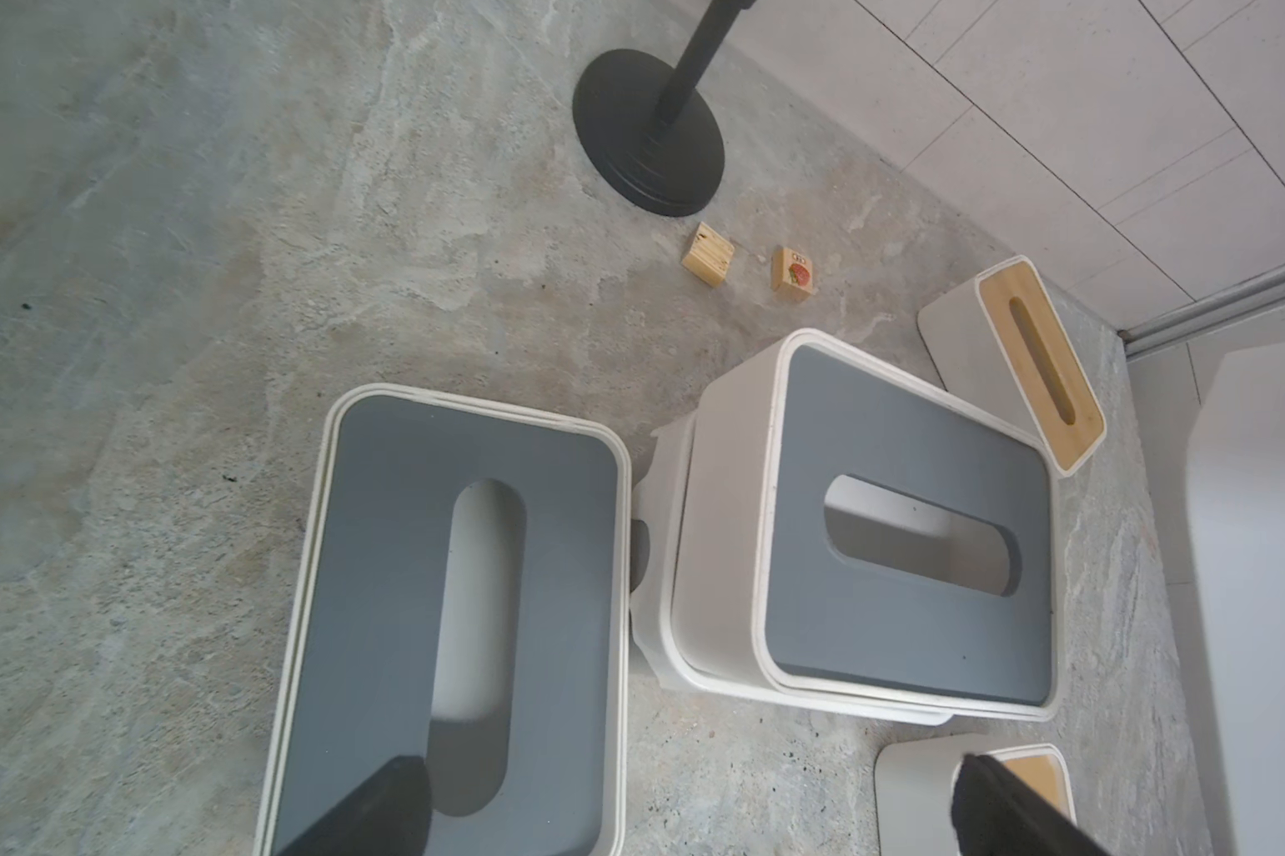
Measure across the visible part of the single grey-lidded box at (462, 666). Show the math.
Real span ≈ 12.5 cm
Endpoints: (288, 637), (628, 695)
Span in the image = √((628 - 288)² + (695 - 637)²) = 345 px
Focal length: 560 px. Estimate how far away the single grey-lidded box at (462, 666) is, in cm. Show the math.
Distance from the camera = focal length · real span / span in the image = 560 · 12.5 / 345 = 20.3 cm
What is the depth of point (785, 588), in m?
0.186
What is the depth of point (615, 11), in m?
0.409
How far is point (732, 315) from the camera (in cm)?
39.5
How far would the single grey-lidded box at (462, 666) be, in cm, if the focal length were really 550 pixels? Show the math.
Distance from the camera = focal length · real span / span in the image = 550 · 12.5 / 345 = 19.9 cm
